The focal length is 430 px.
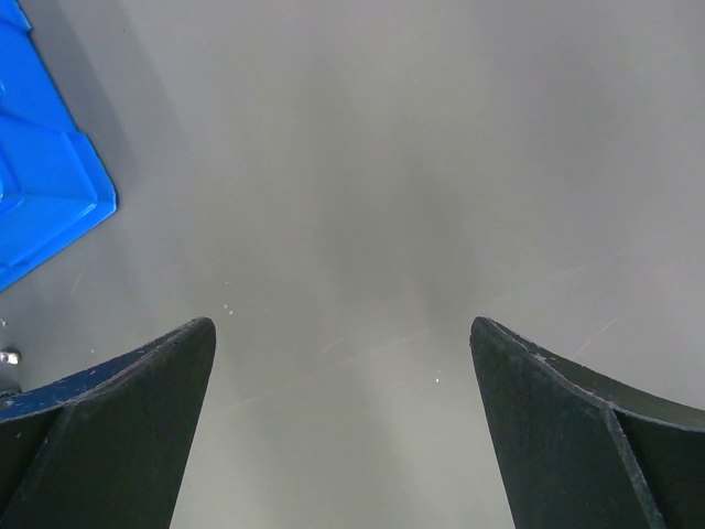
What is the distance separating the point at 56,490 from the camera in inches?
2.80

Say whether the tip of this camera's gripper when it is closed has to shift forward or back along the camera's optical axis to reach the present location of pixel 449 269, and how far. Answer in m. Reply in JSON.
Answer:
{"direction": "forward", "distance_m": 0.093}

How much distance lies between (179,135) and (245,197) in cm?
6.1

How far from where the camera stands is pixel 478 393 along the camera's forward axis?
0.243 meters

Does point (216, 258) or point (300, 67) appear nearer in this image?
point (300, 67)

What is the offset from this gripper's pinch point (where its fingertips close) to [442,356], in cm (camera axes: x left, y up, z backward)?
(-5.5, -3.0, -9.7)

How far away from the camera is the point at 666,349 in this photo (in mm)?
221

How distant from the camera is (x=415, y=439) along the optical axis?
253 mm

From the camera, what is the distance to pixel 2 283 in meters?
0.298

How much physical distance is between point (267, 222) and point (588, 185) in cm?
18.0

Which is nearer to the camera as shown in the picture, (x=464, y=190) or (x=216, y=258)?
(x=464, y=190)

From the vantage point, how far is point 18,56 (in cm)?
26.4

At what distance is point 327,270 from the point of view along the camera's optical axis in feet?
0.843

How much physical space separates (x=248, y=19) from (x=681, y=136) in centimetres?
24.5

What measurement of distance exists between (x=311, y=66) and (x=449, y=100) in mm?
83

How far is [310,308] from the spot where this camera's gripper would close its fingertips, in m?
0.114

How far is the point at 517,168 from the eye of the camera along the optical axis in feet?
0.756

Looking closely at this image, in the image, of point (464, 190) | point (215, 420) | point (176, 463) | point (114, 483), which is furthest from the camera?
point (215, 420)

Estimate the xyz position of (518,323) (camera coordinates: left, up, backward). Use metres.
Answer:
(-0.091, -0.030, -0.236)

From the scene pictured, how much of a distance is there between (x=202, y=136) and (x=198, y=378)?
0.184 meters

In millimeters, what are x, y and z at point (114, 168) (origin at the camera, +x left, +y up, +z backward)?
(158, 66, -284)

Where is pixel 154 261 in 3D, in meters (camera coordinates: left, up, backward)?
(0.130, 0.004, -0.282)

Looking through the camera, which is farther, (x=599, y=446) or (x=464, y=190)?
(x=464, y=190)

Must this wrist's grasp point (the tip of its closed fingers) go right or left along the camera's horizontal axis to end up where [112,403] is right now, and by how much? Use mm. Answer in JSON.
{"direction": "left", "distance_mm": 45}

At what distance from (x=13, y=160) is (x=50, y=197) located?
0.024m

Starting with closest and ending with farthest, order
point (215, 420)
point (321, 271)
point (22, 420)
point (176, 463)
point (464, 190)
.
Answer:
point (22, 420)
point (176, 463)
point (464, 190)
point (321, 271)
point (215, 420)

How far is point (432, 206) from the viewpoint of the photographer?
0.792 feet
